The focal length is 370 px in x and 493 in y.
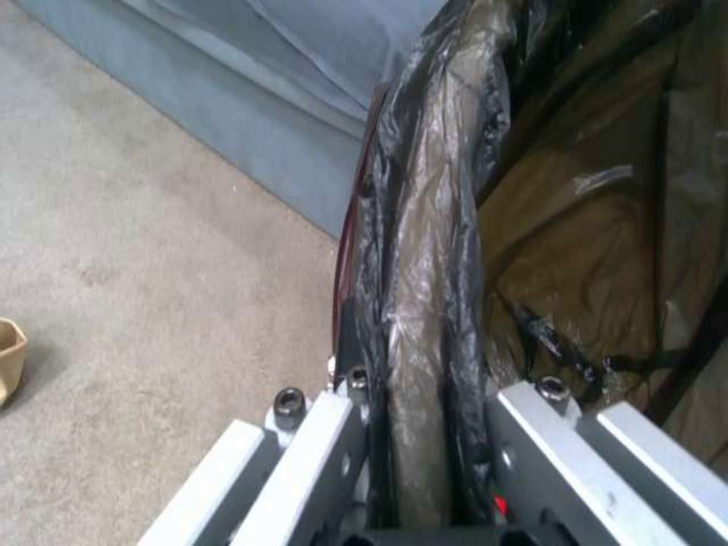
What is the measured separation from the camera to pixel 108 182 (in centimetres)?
66.2

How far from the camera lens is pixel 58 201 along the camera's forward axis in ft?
2.03

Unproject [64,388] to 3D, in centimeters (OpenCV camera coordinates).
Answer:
(-35.8, 9.8, 44.3)

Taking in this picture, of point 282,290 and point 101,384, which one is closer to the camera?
point 101,384

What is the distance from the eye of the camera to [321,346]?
52.4 cm

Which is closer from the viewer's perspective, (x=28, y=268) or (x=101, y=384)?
(x=101, y=384)

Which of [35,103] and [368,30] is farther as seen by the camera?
[35,103]

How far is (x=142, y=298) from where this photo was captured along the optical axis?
531 mm

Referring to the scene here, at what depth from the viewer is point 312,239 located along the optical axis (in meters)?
0.64

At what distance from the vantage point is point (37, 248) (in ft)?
1.83

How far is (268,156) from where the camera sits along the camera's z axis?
25.55 inches

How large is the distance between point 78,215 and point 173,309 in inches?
9.52

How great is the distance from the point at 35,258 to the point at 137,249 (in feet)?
0.45

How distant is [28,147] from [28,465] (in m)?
0.52

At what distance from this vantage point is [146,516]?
377 mm

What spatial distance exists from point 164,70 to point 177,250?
32.3 cm

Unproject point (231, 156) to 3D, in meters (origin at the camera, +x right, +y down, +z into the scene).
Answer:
(-0.255, -0.179, 0.722)
